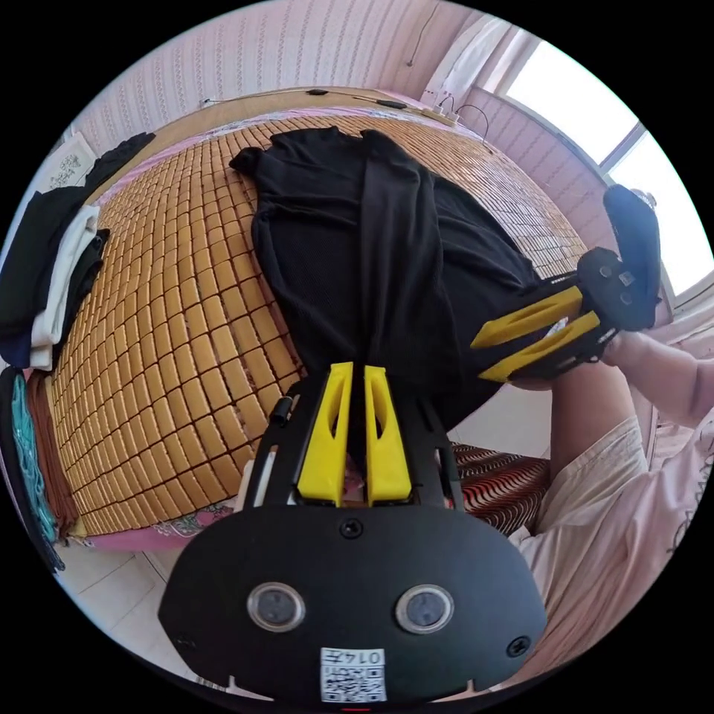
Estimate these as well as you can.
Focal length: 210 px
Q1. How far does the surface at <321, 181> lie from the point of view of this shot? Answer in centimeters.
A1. Roughly 29.8 cm

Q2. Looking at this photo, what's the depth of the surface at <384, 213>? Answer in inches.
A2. Roughly 11.9 in

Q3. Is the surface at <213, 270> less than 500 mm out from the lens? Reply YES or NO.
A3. YES

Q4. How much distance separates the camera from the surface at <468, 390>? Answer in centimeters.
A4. Roughly 27.6 cm

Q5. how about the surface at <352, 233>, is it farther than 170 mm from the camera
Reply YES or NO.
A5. YES

